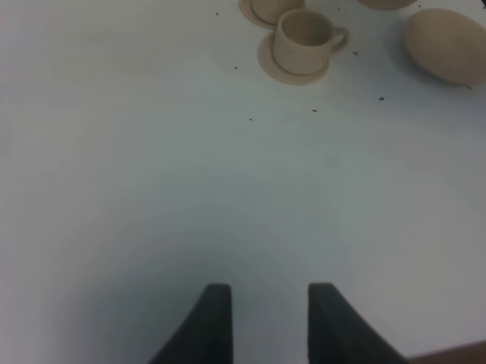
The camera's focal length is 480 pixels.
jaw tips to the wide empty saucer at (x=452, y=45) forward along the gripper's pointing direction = 39.9 centimetres
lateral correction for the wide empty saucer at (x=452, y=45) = Right
